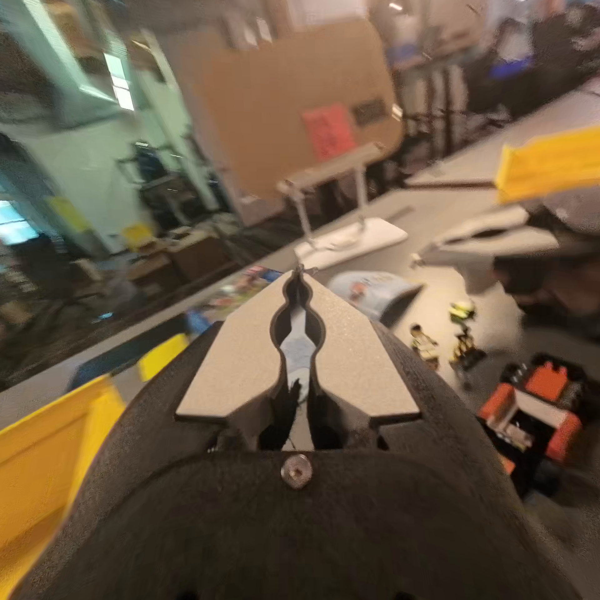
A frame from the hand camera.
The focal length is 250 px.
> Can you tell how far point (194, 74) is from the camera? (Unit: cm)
about 311.3 centimeters
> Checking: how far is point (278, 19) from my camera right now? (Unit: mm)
about 2272 millimeters
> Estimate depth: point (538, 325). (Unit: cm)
about 25.9 centimeters
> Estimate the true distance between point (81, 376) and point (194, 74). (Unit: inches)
about 159.5 inches
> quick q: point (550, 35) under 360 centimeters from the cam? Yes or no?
yes
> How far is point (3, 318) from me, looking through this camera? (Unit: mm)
about 2939 millimeters
